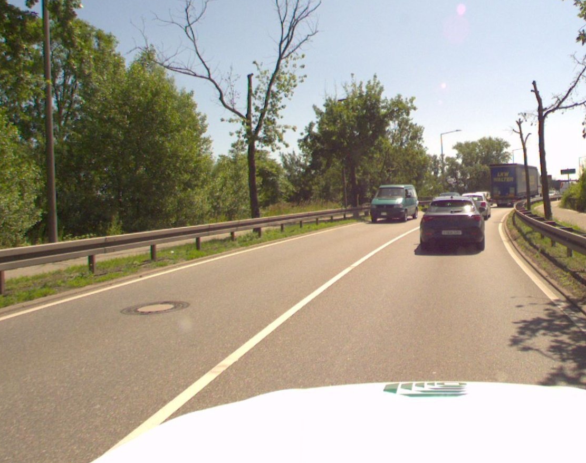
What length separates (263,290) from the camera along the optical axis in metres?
8.70

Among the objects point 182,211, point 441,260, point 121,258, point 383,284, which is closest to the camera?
point 383,284

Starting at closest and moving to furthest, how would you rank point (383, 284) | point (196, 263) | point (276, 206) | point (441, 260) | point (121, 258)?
point (383, 284) < point (441, 260) < point (196, 263) < point (121, 258) < point (276, 206)

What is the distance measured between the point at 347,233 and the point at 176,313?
1331cm

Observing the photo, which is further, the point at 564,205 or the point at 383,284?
the point at 564,205

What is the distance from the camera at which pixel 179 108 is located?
2250 centimetres

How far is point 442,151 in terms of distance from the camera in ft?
191

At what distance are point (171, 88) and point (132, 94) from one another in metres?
3.19

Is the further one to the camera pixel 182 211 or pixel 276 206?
pixel 276 206

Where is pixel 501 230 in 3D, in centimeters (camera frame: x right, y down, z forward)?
(815, 2, 1895)

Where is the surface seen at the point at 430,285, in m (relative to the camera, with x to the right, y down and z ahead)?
(2.30, 0.90, 8.33)

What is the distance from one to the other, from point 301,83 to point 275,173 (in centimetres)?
1841

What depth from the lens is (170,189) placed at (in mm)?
22751

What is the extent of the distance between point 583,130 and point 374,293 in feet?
40.7

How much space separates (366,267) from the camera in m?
10.8

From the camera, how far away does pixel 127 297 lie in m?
8.82

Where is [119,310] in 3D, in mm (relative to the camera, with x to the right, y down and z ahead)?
(-2227, 1032, 7872)

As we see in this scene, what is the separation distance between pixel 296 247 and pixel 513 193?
34.1 metres

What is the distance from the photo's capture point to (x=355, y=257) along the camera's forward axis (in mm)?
12451

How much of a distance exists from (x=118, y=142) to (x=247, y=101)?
4940mm

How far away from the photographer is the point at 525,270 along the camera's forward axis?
9307 millimetres

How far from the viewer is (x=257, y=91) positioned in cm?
1903

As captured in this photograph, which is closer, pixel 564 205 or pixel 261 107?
pixel 261 107
